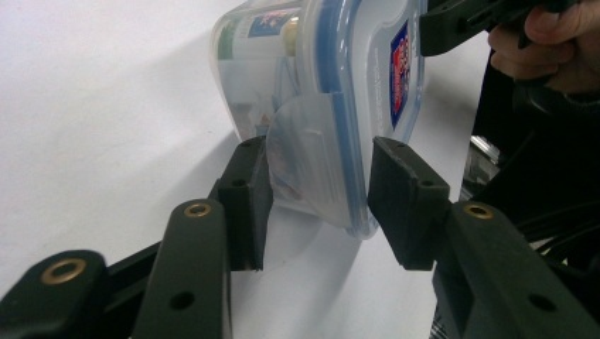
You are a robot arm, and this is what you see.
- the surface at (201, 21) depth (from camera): 18.5 cm
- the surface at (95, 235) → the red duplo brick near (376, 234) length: not in view
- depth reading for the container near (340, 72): 9.1 cm
